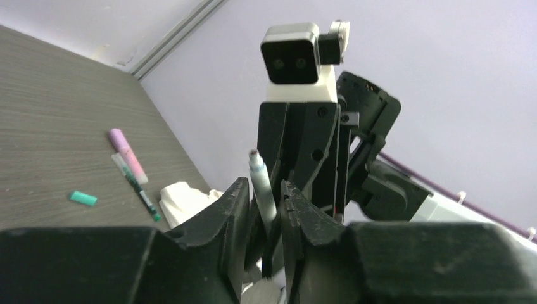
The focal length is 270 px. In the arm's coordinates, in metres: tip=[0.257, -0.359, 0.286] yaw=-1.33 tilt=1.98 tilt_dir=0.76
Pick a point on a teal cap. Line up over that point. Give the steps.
Teal cap: pixel (81, 197)
Where the gripper would land: (263, 186)
Offset right in the image ≈ -0.096 m
Offset up in the image ≈ 0.201 m, after correcting for the viewing angle (in raw pixels, the point is below the landing spot)
Image right, in the arm's axes = (cos(yaw), sin(yaw)) = (cos(-1.33), sin(-1.33)) = (0.238, -0.971)
Image up, in the arm's axes = (-sin(yaw), cos(yaw)) = (0.971, 0.238)
Move = offset right × image right + offset up × image up = -0.096 × (0.238, -0.971) + 0.201 × (0.971, 0.238) = (0.172, 0.141) m
Goal = tip + move = (0.257, -0.359) + (0.172, 0.141) = (0.429, -0.218) m
Length of the move = √(0.172² + 0.141²) = 0.222 m
Lined up to begin with (within 0.02 m)? 0.222 ≥ 0.02, so no
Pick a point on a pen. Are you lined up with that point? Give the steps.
Pen: pixel (116, 158)
Where the gripper would land: (263, 186)
Offset right in the image ≈ -0.125 m
Offset up in the image ≈ 0.325 m
Image right, in the arm's axes = (cos(yaw), sin(yaw)) = (cos(-1.33), sin(-1.33)) = (0.238, -0.971)
Image up, in the arm's axes = (-sin(yaw), cos(yaw)) = (0.971, 0.238)
Move = offset right × image right + offset up × image up = -0.125 × (0.238, -0.971) + 0.325 × (0.971, 0.238) = (0.286, 0.199) m
Goal = tip + move = (0.257, -0.359) + (0.286, 0.199) = (0.543, -0.160) m
Length of the move = √(0.286² + 0.199²) = 0.348 m
Lined up (within 0.02 m)? 0.348 ≥ 0.02, so no
